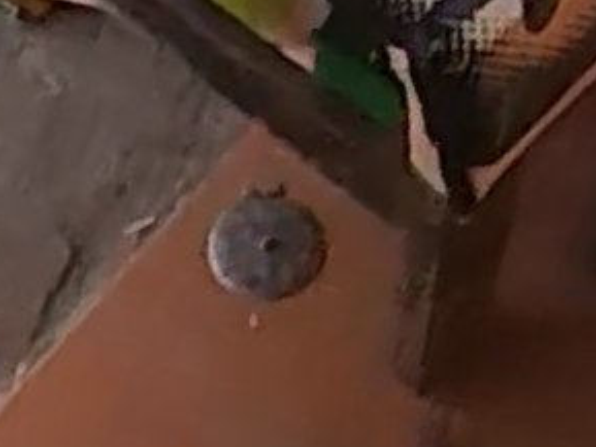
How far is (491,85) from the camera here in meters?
0.623

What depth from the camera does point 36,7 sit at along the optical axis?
1080 mm

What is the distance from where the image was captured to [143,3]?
2.927 ft

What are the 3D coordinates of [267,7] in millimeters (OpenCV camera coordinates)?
(-21, -148, 999)

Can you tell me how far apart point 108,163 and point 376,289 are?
208 mm

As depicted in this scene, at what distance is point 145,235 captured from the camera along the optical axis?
39.51 inches

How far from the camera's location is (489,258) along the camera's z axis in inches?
38.12

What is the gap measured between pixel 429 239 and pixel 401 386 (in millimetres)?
98

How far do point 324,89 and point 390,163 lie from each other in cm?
6.2

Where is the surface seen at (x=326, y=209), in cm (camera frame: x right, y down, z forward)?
(1.9, -1.0, 98.1)

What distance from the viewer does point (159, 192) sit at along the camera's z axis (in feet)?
3.281

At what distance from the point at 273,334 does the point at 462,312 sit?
12.9cm

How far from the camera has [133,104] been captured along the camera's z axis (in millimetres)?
1035

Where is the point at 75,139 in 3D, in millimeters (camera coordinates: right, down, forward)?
(-157, -60, 1027)

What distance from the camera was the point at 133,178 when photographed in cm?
100.8

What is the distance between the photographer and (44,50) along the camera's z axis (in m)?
1.075

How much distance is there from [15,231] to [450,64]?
472mm
